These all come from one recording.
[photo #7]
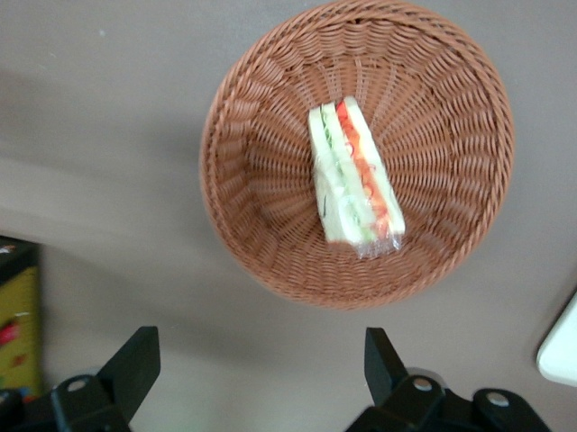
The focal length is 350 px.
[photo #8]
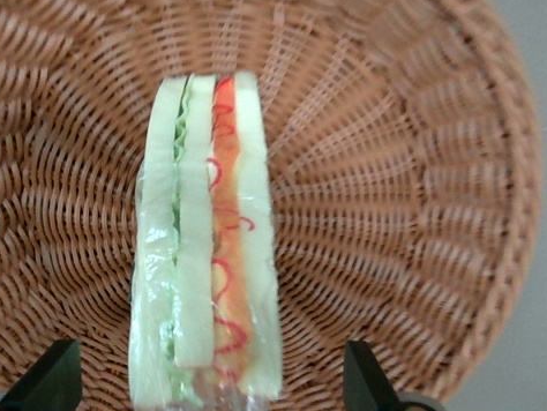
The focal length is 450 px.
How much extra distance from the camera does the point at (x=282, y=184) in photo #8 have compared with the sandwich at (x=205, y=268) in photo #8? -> about 8.8 cm
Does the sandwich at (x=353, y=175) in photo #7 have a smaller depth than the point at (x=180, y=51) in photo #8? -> no
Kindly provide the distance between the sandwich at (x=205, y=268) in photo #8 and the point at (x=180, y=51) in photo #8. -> about 12.3 cm
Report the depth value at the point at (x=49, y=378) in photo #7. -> about 49.0 cm
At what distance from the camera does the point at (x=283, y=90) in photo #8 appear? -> about 23.2 cm
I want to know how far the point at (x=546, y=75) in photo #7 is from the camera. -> about 34.6 cm
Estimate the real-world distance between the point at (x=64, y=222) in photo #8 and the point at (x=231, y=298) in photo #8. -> about 13.6 cm
